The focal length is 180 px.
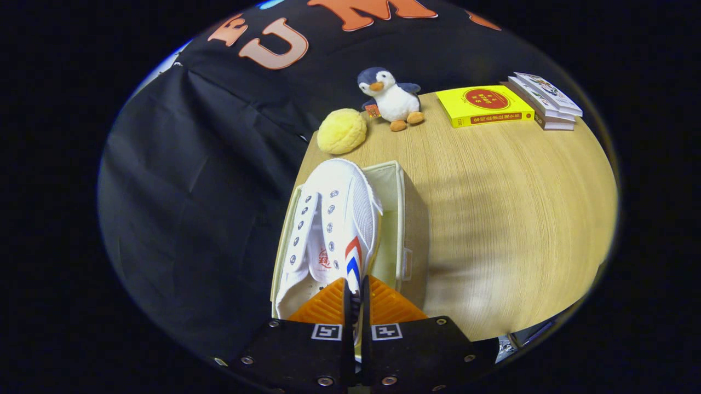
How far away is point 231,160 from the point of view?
2.408ft

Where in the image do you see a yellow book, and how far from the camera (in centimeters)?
(484, 106), 29.3 centimeters

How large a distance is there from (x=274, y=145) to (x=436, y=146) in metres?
0.835

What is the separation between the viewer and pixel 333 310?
89 mm

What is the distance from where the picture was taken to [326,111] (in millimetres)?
763

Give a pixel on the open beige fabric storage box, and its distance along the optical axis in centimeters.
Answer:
(402, 219), 17.0 centimeters

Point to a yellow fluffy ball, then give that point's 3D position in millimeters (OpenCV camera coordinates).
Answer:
(342,131), at (-37, -222, 442)

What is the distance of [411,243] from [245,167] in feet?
3.050

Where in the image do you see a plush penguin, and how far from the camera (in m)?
(391, 98), 0.381 m

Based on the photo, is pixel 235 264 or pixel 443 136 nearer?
pixel 443 136

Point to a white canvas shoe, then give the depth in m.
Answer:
(334, 219), 0.153 m

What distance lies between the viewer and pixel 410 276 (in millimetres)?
175

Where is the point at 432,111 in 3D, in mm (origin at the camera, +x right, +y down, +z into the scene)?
(220, -305, 420)

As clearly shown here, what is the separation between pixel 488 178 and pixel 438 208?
126mm

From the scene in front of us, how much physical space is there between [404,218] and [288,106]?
0.919 metres

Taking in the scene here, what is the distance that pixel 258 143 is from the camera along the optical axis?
80.7cm

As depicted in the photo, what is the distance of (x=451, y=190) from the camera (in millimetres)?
313

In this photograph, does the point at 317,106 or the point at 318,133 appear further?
the point at 317,106

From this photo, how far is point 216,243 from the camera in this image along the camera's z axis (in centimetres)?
63.9

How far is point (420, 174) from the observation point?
1.189ft

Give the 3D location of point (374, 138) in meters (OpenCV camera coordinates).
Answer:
(0.054, -0.217, 0.482)

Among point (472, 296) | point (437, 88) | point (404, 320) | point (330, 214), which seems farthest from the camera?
point (437, 88)
